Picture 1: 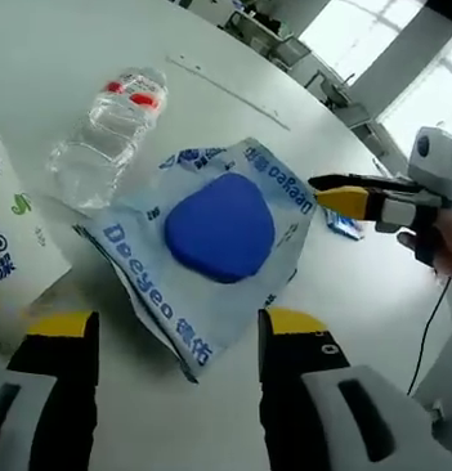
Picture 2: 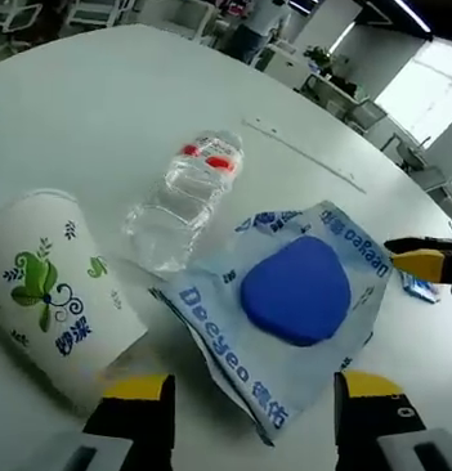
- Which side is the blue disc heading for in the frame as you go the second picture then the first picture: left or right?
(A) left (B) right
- (A)
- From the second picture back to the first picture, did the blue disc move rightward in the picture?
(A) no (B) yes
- (A)
